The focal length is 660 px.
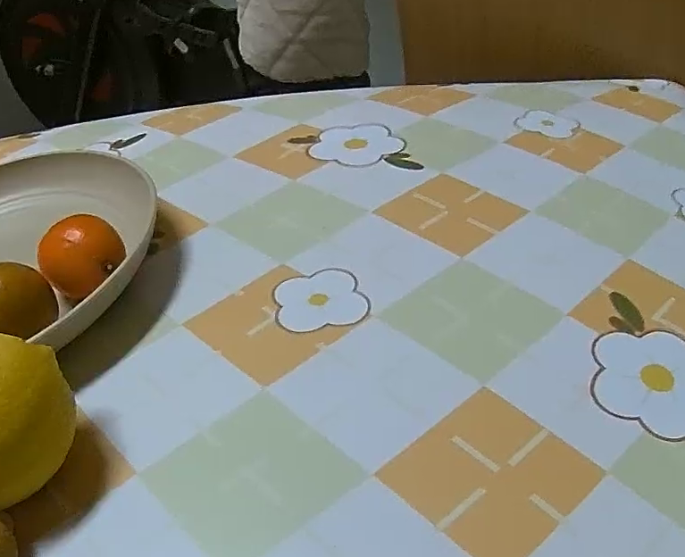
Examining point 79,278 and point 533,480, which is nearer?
point 533,480

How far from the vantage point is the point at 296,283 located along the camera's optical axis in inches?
11.51

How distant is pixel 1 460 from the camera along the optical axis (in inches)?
7.07

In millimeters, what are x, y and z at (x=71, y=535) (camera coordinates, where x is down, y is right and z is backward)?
(84, -89, -195)

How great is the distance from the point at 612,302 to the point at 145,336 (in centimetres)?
20.1

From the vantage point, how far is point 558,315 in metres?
0.266

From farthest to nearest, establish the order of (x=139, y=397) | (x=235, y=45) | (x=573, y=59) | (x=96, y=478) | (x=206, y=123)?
(x=235, y=45) → (x=573, y=59) → (x=206, y=123) → (x=139, y=397) → (x=96, y=478)

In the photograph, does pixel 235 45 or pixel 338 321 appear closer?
pixel 338 321

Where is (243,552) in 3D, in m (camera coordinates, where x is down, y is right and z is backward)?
(0.083, -0.029, -0.189)

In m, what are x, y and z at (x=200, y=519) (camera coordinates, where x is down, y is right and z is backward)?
(0.077, -0.044, -0.199)

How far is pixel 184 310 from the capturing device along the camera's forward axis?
0.931 ft

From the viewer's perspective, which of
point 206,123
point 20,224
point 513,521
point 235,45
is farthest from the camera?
point 235,45

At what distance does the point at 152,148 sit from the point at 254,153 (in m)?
0.075

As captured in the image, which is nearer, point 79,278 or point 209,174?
point 79,278

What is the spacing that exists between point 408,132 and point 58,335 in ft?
0.818

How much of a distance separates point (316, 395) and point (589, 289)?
0.131 meters

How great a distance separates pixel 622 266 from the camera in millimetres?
290

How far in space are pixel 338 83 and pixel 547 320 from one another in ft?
2.135

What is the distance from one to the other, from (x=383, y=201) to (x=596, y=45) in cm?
32.2

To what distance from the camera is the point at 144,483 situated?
0.212 metres

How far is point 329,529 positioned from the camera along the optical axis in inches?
7.66

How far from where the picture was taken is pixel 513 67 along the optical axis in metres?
0.579

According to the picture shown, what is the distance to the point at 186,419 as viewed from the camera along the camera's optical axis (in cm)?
23.4
